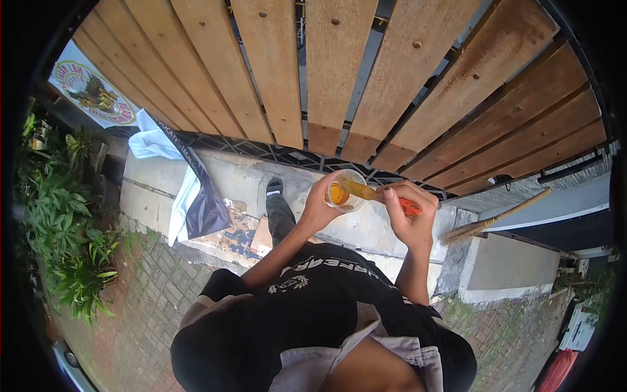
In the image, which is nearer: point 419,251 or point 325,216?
point 419,251

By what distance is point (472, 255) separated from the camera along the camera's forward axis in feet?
4.74

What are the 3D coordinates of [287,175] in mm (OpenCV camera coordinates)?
(-219, -174, 1404)

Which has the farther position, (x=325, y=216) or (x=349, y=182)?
(x=325, y=216)

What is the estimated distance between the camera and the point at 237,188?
1411 mm

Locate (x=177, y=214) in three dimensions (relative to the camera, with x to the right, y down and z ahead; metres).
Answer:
(-1.149, 0.114, 1.341)

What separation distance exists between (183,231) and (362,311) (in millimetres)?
1670

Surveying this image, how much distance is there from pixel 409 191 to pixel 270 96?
1.859 feet

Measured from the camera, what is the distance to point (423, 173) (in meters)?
0.95

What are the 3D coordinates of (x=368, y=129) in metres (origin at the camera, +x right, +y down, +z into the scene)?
(0.181, -0.259, 0.684)

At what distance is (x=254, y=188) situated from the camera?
55.04 inches

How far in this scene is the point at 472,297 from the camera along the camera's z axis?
1427 mm

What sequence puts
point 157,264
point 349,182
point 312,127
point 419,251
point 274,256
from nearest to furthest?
point 419,251
point 349,182
point 274,256
point 312,127
point 157,264

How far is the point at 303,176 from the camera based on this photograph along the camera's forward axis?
1424 mm

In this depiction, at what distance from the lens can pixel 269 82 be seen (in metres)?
0.53

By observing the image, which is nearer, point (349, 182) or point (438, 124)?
point (349, 182)

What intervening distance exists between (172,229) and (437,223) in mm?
2185

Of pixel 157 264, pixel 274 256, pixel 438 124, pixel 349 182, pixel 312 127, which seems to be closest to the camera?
pixel 349 182

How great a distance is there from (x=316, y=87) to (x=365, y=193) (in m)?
0.38

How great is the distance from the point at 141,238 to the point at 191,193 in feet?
2.98

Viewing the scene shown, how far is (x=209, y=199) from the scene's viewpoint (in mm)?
1377

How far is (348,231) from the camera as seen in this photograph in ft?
4.66

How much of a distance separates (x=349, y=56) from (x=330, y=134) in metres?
0.45
